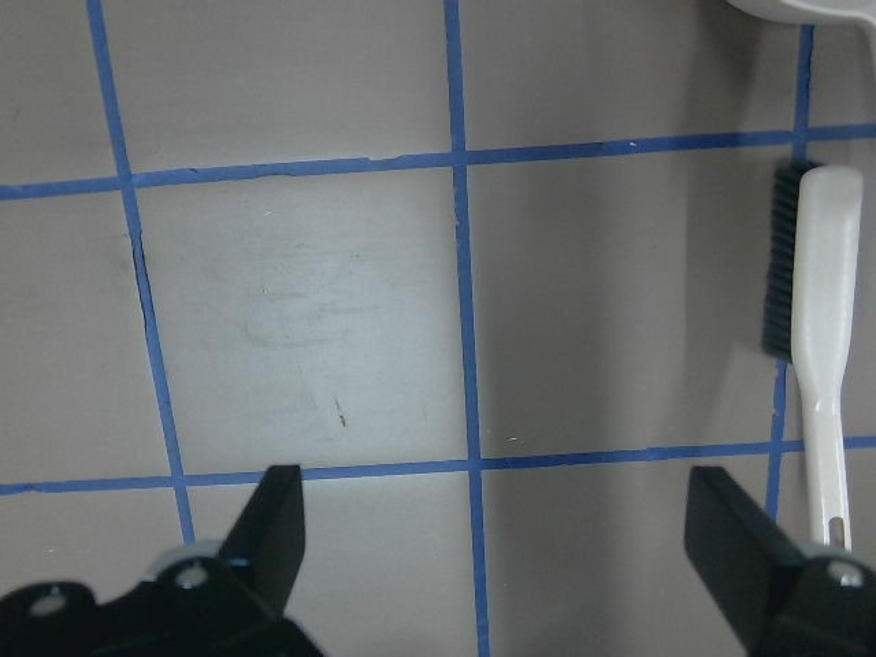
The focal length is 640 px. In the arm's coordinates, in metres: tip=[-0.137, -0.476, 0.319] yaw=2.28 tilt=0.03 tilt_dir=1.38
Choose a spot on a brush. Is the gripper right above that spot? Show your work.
Brush: at (823, 356)
Where the gripper would land: (465, 279)
Error right in the picture ~ 0.236 m
Error up in the picture ~ -0.049 m
Picture right, in the arm's axes = (cos(yaw), sin(yaw)) = (cos(2.28), sin(2.28)) = (-0.651, 0.759)
Picture up, in the arm's axes = (-sin(yaw), cos(yaw)) = (-0.759, -0.651)
Move = error right * picture right + error up * picture up = 0.236 * (-0.651, 0.759) + (-0.049) * (-0.759, -0.651) = (-0.116, 0.211) m
Target = tip + move = (-0.137, -0.476) + (-0.116, 0.211) = (-0.253, -0.265) m
Length of the move = sqrt((-0.116)**2 + 0.211**2) = 0.241 m
Lined up (within 0.02 m)? 0.241 >= 0.02, so no
